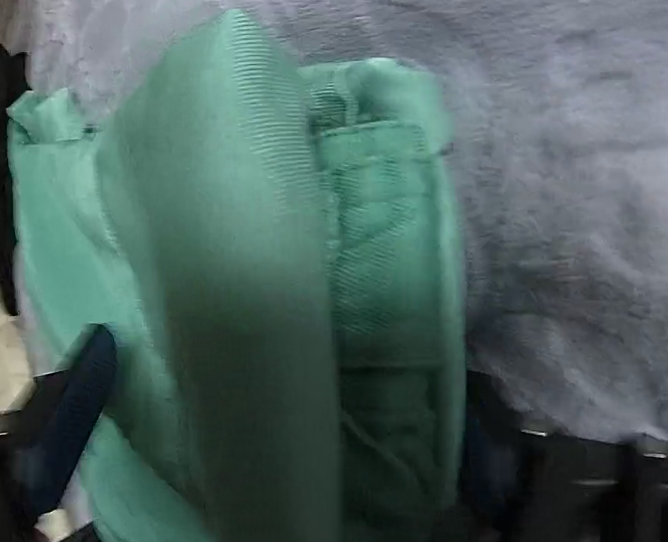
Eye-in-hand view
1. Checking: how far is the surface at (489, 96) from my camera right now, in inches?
About 2.8 inches from the camera.
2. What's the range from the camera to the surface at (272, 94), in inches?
About 2.3 inches from the camera.
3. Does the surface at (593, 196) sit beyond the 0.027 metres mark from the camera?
yes
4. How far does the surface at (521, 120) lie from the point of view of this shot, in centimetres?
6.8 centimetres.
